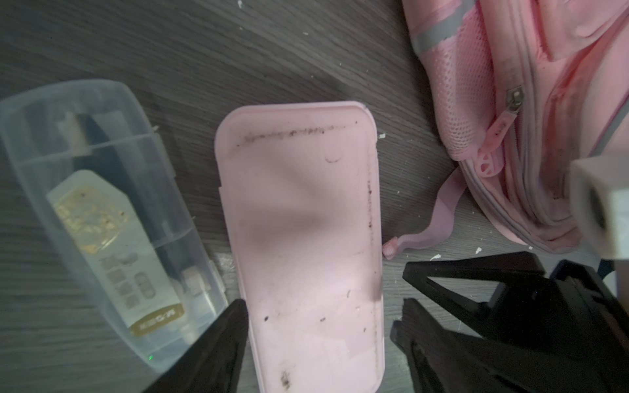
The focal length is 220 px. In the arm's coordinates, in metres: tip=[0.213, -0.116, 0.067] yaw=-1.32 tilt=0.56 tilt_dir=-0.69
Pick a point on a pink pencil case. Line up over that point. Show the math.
Pink pencil case: at (298, 156)
Going straight down, the gripper lands at: (295, 282)
Gap right in the picture ≈ 0.003 m
Gap up in the picture ≈ 0.062 m
Picture right, in the arm's axes = (cos(yaw), sin(yaw)) = (cos(-1.32), sin(-1.32)) = (0.248, -0.969)
Picture up, in the arm's axes = (-sin(yaw), cos(yaw)) = (0.969, 0.248)
Move = gap right · picture right + gap up · picture up = 0.003 · (0.248, -0.969) + 0.062 · (0.969, 0.248) = (0.061, 0.012) m
New position = tip + move = (0.213, -0.116) + (0.061, 0.012) = (0.274, -0.104) m
Distance to move = √(0.061² + 0.012²) = 0.062 m
Lined up before moving (within 0.02 m)? 0.062 ≥ 0.02, so no
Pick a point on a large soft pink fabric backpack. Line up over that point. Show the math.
Large soft pink fabric backpack: at (525, 63)
Going straight down, the gripper lands at: (295, 282)
Gap right in the picture ≈ 0.154 m
Gap up in the picture ≈ 0.119 m
Picture right, in the arm's axes = (cos(yaw), sin(yaw)) = (cos(-1.32), sin(-1.32)) = (0.248, -0.969)
Picture up, in the arm's axes = (-sin(yaw), cos(yaw)) = (0.969, 0.248)
Move = gap right · picture right + gap up · picture up = 0.154 · (0.248, -0.969) + 0.119 · (0.969, 0.248) = (0.154, -0.120) m
New position = tip + move = (0.213, -0.116) + (0.154, -0.120) = (0.367, -0.236) m
Distance to move = √(0.154² + (-0.120)²) = 0.195 m
Lined up before moving (within 0.02 m)? 0.195 ≥ 0.02, so no
